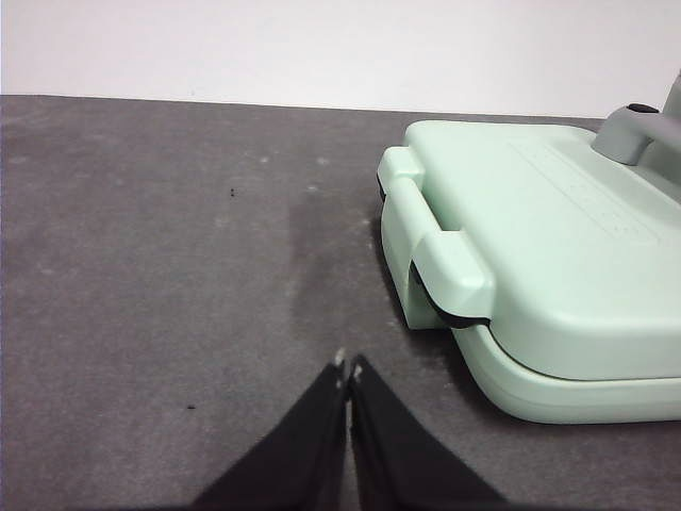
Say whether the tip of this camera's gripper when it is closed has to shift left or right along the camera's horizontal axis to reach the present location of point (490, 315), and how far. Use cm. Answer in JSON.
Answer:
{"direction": "right", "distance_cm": 6.5}

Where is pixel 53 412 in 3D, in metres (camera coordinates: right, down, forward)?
(-0.146, 0.078, 0.240)

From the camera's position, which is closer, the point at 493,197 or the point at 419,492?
the point at 419,492

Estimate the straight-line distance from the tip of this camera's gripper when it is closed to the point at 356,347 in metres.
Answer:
0.174

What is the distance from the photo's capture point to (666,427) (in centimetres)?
26.5

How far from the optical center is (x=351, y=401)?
0.340 ft

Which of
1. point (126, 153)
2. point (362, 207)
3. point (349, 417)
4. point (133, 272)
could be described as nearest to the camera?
point (349, 417)

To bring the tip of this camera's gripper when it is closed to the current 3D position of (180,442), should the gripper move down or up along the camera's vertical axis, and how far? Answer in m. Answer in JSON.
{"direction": "down", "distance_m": 0.060}

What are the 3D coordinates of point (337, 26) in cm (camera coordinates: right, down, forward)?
(-1.4, -30.5, 64.3)

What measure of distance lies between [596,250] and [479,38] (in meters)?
0.534

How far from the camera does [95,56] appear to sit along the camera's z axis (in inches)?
24.49

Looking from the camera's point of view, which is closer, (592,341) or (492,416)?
(592,341)

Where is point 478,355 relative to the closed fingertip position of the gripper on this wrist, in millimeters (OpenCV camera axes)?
(62, 19, 113)

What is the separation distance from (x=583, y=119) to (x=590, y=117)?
4.6 cm

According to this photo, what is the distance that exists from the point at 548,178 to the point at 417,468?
27.6cm

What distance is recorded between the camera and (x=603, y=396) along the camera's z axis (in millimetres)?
214

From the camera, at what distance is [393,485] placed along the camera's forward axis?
69mm

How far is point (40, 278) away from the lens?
0.326 meters

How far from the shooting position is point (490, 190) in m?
0.290

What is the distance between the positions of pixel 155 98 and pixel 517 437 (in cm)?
62.0

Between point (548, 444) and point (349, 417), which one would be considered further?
point (548, 444)

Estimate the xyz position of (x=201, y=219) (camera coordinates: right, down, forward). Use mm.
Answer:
(-124, -31, 408)

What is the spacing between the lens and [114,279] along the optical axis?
0.331m

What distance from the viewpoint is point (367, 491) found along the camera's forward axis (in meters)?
0.093

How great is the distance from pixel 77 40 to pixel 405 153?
50.1 cm

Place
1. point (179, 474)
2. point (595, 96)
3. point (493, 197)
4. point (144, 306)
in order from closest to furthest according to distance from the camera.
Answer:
1. point (179, 474)
2. point (493, 197)
3. point (144, 306)
4. point (595, 96)

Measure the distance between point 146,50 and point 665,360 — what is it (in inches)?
25.76
